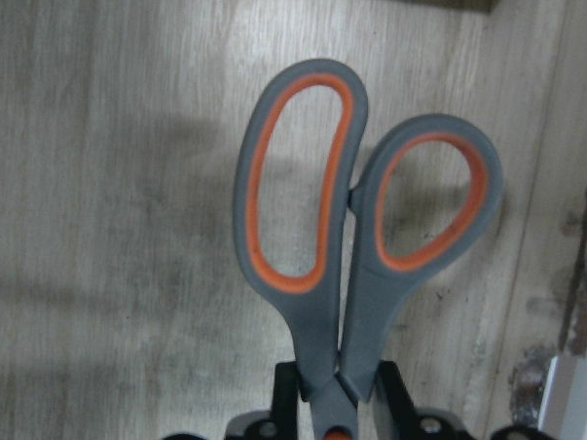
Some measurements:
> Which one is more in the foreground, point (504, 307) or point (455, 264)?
point (504, 307)
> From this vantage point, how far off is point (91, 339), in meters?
0.193
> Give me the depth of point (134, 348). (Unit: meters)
0.195
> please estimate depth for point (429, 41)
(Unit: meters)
0.180
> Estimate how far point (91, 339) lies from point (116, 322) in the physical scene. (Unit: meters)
0.013
